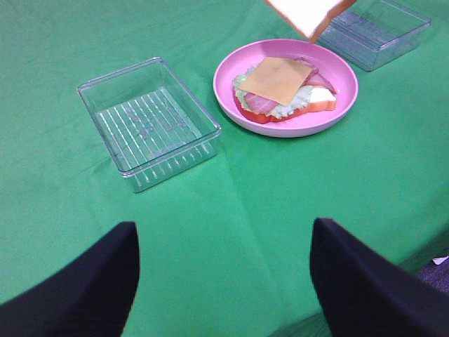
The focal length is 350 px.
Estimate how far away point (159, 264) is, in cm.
37.1
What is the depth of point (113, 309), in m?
0.096
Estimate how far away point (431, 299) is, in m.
0.071
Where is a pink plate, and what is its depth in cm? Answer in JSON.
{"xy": [248, 55], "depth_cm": 57.5}
